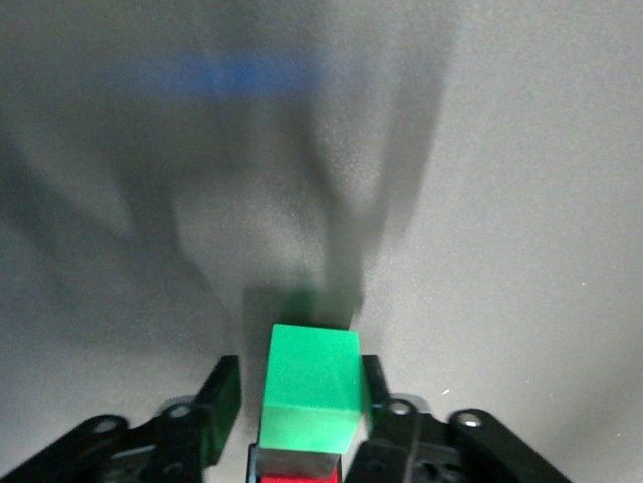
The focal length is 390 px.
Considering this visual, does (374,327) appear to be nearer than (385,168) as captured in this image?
No

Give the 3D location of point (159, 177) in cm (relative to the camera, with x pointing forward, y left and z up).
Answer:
(11.7, 5.0, 2.1)

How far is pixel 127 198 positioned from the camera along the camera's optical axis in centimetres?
12.0

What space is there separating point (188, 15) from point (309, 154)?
0.046 meters

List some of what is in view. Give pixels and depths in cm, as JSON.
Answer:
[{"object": "black cube", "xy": [297, 462], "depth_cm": 15.2}, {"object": "green cube", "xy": [312, 382], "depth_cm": 13.6}]

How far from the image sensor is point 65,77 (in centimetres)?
9.8

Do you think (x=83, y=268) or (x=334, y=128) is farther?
(x=83, y=268)

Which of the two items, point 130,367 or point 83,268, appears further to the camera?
point 130,367

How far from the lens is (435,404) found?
21.3 cm

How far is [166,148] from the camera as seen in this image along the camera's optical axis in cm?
11.1

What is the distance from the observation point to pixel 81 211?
122 mm

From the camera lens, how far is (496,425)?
105mm

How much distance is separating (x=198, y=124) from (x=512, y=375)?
0.632ft

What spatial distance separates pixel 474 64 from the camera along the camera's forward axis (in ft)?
0.340

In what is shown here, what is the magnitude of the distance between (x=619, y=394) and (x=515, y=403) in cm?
6.3

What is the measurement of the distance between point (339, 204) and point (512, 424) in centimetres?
19.8

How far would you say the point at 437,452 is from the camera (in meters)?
0.104

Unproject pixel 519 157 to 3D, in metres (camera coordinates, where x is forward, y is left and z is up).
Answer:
(0.122, -0.062, 0.028)
